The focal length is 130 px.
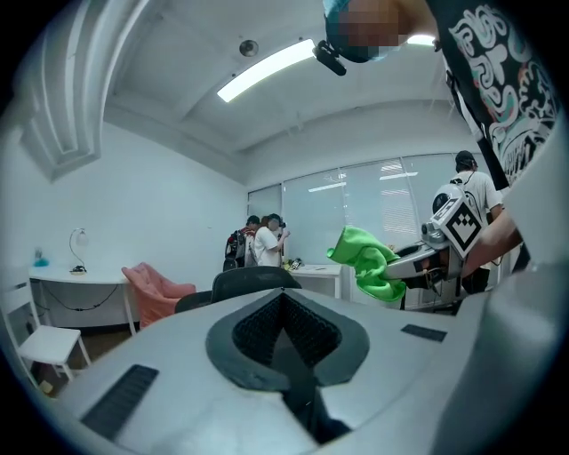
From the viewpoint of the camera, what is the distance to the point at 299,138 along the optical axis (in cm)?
269.5

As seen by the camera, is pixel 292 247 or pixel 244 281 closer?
pixel 244 281

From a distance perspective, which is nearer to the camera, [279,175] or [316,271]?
[316,271]

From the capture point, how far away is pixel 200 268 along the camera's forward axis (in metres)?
1.927

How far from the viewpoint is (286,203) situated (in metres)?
2.680

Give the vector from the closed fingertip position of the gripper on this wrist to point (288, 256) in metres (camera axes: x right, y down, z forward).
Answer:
(0.085, 0.557, 2.388)

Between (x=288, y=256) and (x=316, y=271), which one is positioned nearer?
(x=316, y=271)

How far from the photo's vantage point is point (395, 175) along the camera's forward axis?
1807 mm

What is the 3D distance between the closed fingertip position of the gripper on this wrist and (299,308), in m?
0.028

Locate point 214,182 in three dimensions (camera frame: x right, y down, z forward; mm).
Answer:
(-1367, -830, 2431)

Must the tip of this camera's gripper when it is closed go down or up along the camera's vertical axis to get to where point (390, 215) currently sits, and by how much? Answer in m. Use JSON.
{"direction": "up", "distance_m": 0.193}

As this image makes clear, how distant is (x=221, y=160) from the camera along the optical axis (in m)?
2.663

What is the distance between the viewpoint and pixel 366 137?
2.036 meters

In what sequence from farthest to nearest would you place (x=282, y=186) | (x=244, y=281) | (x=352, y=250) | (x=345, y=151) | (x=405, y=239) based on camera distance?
(x=282, y=186)
(x=345, y=151)
(x=405, y=239)
(x=244, y=281)
(x=352, y=250)

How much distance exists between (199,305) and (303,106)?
309.8 centimetres

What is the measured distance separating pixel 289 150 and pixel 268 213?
149.4 centimetres

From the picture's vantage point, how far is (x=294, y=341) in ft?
0.268

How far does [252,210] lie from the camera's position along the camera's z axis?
312.1 centimetres

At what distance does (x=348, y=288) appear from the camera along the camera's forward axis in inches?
71.54

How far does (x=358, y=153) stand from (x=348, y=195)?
84.5cm

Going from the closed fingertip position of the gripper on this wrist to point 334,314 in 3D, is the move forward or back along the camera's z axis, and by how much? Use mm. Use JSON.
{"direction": "back", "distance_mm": 45}

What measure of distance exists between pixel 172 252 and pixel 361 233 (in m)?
2.236

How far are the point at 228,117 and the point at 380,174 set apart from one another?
10.036 feet

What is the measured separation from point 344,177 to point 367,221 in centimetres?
88.5

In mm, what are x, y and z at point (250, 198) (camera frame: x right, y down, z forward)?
(-814, -630, 3192)

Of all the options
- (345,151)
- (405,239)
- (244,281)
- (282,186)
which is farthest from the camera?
(282,186)

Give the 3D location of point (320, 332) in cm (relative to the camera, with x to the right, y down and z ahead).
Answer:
(2.1, 6.2, 6.3)
